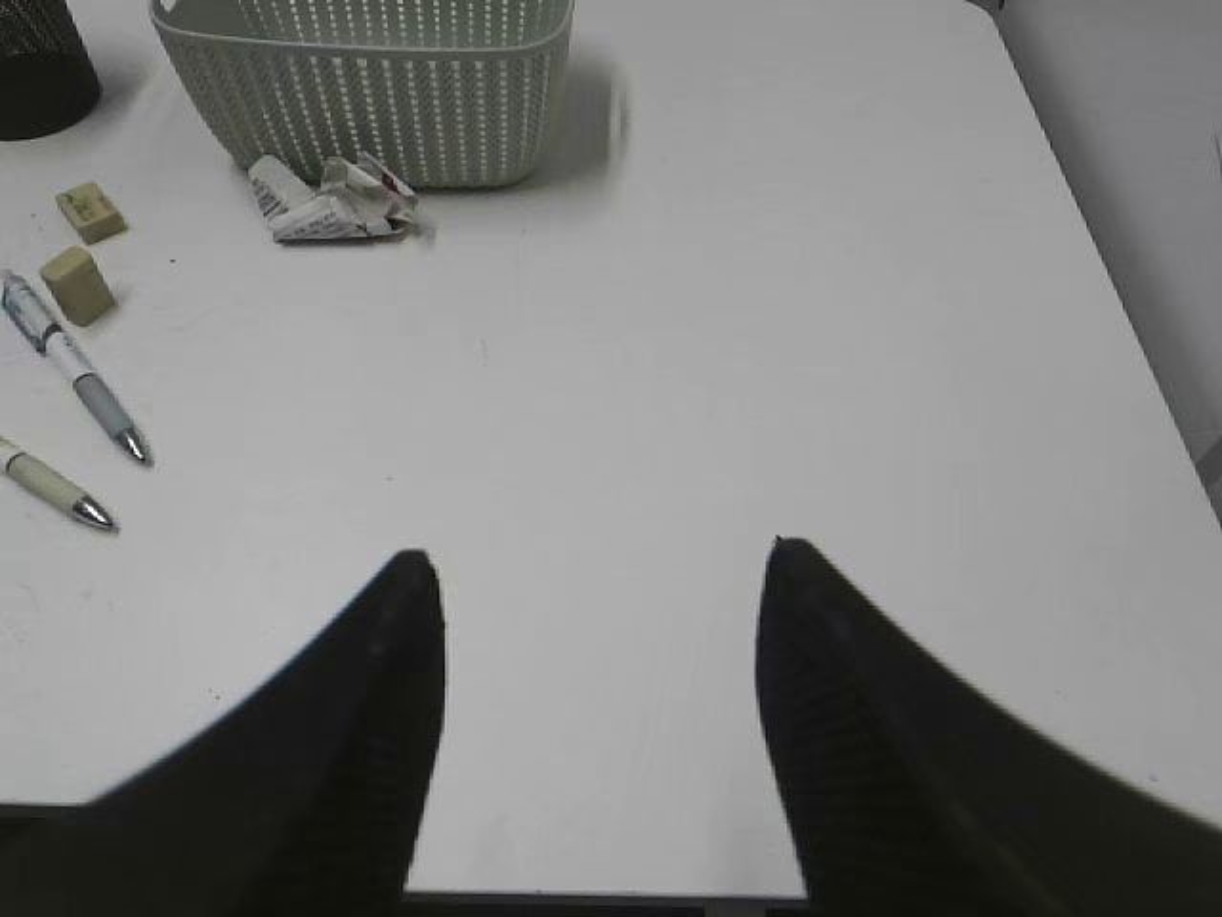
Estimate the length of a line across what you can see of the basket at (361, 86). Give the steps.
Real size: about 19.1 cm
Edges: (189, 95), (562, 95)
Size in the image = 562 - 189 = 373 px
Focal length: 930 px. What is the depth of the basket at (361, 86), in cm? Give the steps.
Distance = focal length * real size / size in the image = 930 * 19.1 / 373 = 47.6 cm
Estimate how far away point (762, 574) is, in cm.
37.8
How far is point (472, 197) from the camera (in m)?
0.520
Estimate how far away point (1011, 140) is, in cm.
57.0
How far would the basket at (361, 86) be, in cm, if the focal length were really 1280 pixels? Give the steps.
Distance = focal length * real size / size in the image = 1280 * 19.1 / 373 = 65.5 cm
